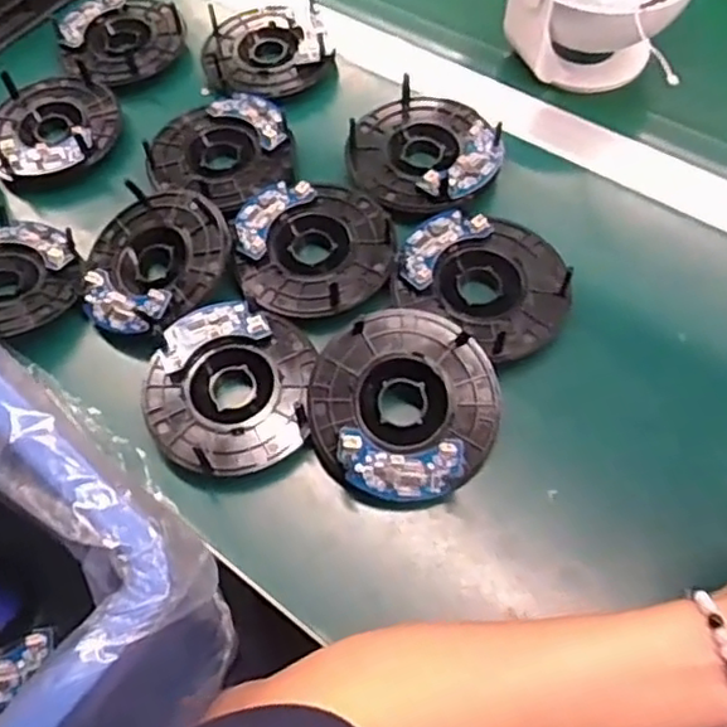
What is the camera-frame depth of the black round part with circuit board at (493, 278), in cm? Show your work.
Edges: (408, 235), (562, 328)
True size parallel to the image plane ≈ 10.7 cm
Apparent size = sqrt((562 - 408)^2 + (328 - 235)^2) = 180 px
Focal length ≈ 750 px
Distance from the camera = focal length * true size / apparent size = 750 * 10.7 / 180 = 44.6 cm
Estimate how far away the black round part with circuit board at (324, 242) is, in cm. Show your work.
Edges: (235, 248), (396, 248)
True size parallel to the image plane ≈ 10.2 cm
Apparent size = 396 - 235 = 161 px
Distance from the camera = focal length * true size / apparent size = 750 * 10.2 / 161 = 47.5 cm
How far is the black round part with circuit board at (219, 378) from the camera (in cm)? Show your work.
Edges: (233, 300), (233, 478)
True size parallel to the image plane ≈ 10.2 cm
Apparent size = 478 - 300 = 178 px
Distance from the camera = focal length * true size / apparent size = 750 * 10.2 / 178 = 43.0 cm
